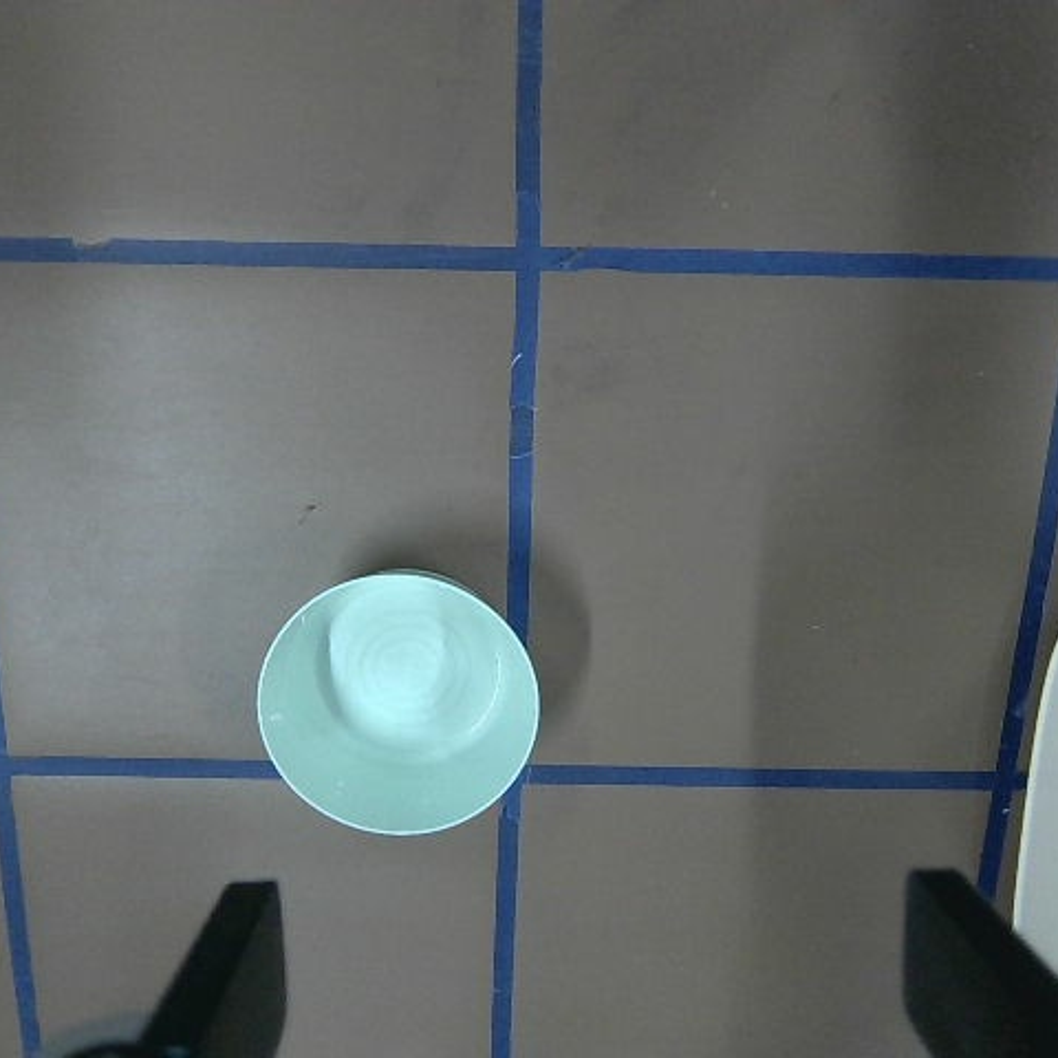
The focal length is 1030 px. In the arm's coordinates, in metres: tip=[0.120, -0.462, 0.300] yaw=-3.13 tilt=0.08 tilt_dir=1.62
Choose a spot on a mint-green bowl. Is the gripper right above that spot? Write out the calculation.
Mint-green bowl: pixel (397, 688)
Spot straight below the gripper: (537, 531)
Error right in the image ≈ -0.065 m
Error up in the image ≈ -0.073 m
Image right, in the arm's axes = (cos(yaw), sin(yaw)) = (cos(-3.13), sin(-3.13)) = (-1.000, -0.012)
Image up, in the arm's axes = (-sin(yaw), cos(yaw)) = (0.012, -1.000)
Move = error right × image right + error up × image up = -0.065 × (-1.000, -0.012) + (-0.073) × (0.012, -1.000) = (0.064, 0.074) m
New position = tip + move = (0.120, -0.462) + (0.064, 0.074) = (0.184, -0.388) m
Distance to move = √(0.064² + 0.074²) = 0.098 m
Lined up (within 0.02 m)? 0.098 ≥ 0.02, so no
